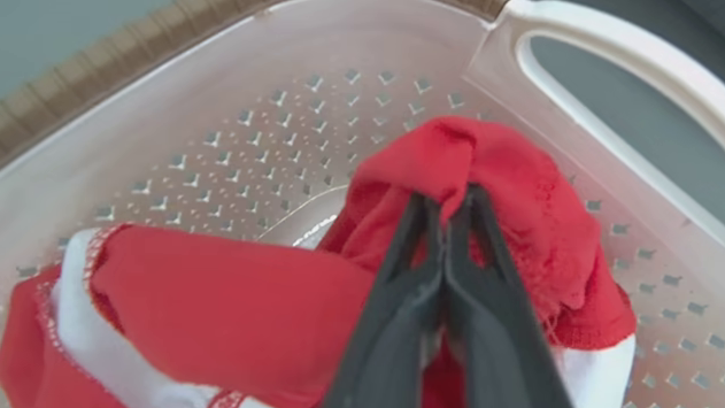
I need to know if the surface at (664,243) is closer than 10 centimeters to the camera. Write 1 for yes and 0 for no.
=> 0
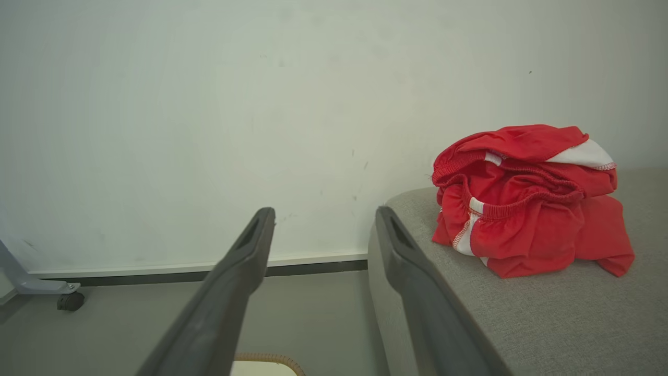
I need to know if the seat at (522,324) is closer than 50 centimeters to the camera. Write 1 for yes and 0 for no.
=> 1
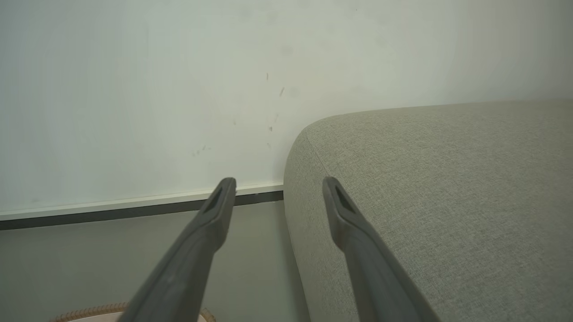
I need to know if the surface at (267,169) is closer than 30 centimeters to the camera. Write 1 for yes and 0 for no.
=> 0
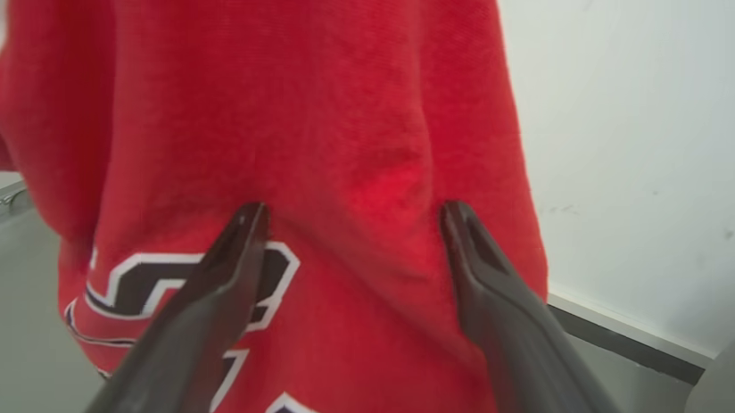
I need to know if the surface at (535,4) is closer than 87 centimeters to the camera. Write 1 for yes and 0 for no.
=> 1
